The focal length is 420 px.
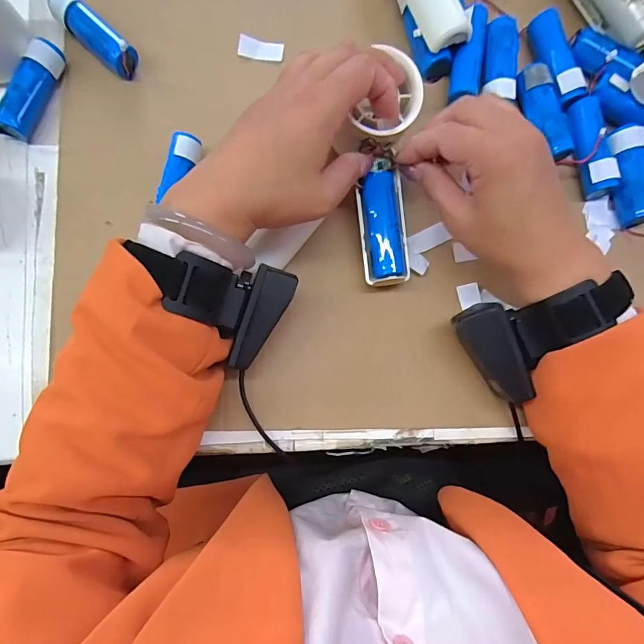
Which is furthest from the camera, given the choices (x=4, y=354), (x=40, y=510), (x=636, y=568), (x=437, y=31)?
(x=437, y=31)

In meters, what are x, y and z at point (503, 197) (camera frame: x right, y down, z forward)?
(0.106, -0.070, 0.264)

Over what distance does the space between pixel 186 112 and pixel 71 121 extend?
0.292 feet

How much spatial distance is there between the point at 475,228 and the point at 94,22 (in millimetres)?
315

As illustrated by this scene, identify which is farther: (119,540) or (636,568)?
(636,568)

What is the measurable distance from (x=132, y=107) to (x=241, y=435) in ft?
0.88

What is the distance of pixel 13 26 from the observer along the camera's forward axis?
319 mm

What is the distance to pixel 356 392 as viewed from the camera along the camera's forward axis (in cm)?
31.2

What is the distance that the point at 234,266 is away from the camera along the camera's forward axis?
0.841ft

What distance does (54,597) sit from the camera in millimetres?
174

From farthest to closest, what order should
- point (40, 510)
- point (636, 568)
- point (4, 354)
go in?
point (4, 354), point (636, 568), point (40, 510)

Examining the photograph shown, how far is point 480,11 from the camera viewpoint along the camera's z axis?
0.35 metres

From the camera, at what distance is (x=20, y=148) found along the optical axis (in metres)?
0.33

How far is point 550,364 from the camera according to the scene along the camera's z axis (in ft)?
0.91

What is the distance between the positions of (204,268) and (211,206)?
0.112 ft

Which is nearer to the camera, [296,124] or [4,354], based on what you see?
[296,124]

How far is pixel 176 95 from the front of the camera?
0.34 m

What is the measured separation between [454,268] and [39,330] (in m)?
0.32

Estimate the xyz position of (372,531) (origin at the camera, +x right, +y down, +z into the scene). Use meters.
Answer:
(0.030, 0.129, 0.245)

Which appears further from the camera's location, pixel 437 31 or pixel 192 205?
pixel 437 31

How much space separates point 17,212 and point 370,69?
0.27 m

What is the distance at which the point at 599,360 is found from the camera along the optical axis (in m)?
0.26

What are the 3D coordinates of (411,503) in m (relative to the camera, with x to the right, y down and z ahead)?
(0.075, 0.157, 0.347)
